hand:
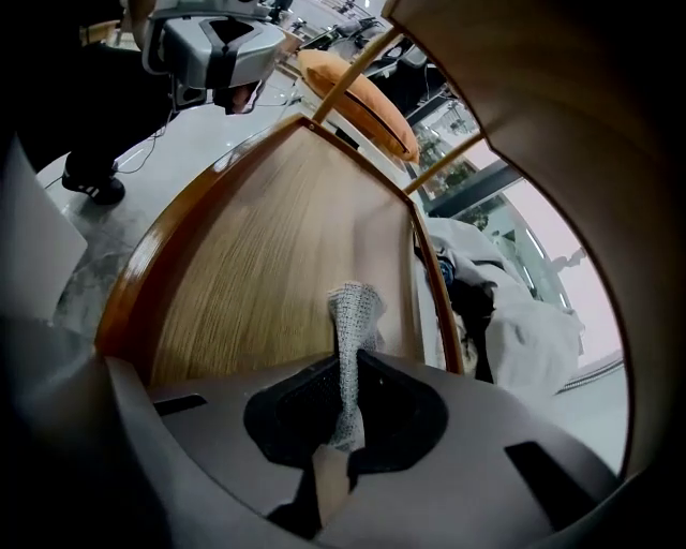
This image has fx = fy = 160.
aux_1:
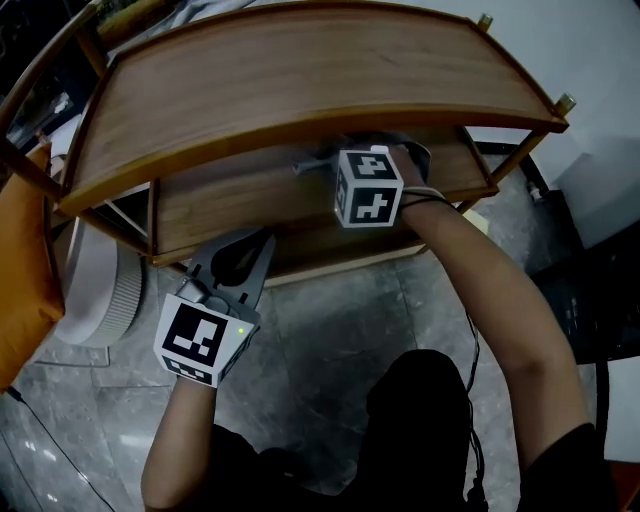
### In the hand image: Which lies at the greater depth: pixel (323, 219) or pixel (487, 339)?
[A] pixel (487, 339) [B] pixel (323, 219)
A

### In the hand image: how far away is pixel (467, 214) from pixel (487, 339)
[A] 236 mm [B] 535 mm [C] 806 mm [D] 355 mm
C

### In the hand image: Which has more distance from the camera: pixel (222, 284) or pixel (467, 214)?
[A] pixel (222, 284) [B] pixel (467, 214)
B

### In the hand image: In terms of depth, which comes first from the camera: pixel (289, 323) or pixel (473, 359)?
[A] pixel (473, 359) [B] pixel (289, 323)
B

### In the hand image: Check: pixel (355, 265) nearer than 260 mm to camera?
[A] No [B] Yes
B

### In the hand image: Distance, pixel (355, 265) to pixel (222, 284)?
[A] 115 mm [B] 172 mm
A

